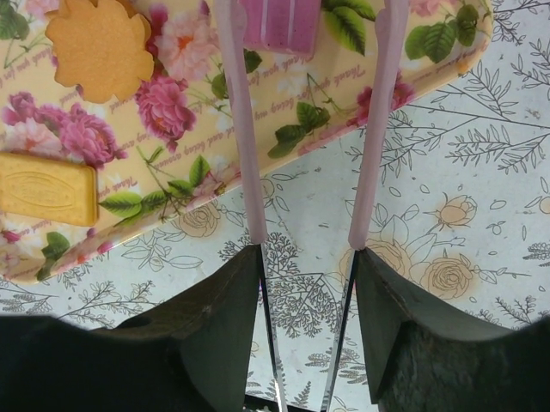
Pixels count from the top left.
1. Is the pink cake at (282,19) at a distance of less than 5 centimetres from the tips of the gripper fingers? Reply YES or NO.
NO
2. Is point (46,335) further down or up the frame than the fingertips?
Point (46,335) is further down in the frame.
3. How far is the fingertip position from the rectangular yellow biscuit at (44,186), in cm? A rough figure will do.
Estimated at 16 centimetres.
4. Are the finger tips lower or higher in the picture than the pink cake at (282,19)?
The finger tips are lower in the picture.
